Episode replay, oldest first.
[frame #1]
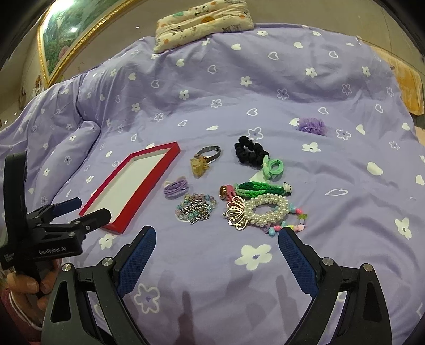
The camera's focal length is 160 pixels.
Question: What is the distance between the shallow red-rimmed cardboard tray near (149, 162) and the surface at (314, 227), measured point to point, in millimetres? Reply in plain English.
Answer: The 3D distance between the shallow red-rimmed cardboard tray near (149, 162) and the surface at (314, 227) comes to 453 millimeters.

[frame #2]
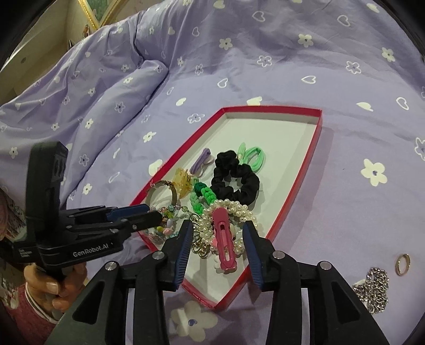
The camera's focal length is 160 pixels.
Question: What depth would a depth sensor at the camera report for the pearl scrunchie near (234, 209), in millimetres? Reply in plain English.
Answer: Looking through the camera, the pearl scrunchie near (234, 209) is about 157 millimeters away.

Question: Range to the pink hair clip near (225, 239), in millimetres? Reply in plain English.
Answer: The camera is separated from the pink hair clip near (225, 239) by 145 millimeters.

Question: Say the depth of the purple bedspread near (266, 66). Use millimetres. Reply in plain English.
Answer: Seen from the camera, the purple bedspread near (266, 66) lies at a depth of 342 millimeters.

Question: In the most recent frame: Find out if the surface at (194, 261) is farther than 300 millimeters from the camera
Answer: No

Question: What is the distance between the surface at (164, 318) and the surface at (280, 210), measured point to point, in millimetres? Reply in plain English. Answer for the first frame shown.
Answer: The surface at (164, 318) and the surface at (280, 210) sit about 199 millimeters from each other.

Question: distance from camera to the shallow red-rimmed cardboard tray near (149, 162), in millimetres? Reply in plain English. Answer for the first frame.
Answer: The estimated depth of the shallow red-rimmed cardboard tray near (149, 162) from the camera is 465 millimeters.

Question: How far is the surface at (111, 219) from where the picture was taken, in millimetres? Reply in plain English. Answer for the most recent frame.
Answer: The camera sees the surface at (111, 219) at a depth of 167 millimeters.

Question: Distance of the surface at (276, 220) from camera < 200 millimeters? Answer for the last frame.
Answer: Yes

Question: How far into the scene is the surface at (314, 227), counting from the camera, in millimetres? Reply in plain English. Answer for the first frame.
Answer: From where the picture was taken, the surface at (314, 227) is about 173 millimeters away.

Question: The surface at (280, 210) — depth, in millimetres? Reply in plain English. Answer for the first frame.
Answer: Judging by eye, the surface at (280, 210) is 205 millimeters from the camera.

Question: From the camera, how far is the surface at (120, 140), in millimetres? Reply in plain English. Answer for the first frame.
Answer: The camera sees the surface at (120, 140) at a depth of 644 millimeters.

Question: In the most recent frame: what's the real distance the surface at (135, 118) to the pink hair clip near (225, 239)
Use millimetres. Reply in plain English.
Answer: The surface at (135, 118) and the pink hair clip near (225, 239) are 611 millimeters apart.

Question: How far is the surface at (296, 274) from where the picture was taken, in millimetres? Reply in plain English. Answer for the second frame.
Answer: The surface at (296, 274) has a depth from the camera of 61 millimeters.

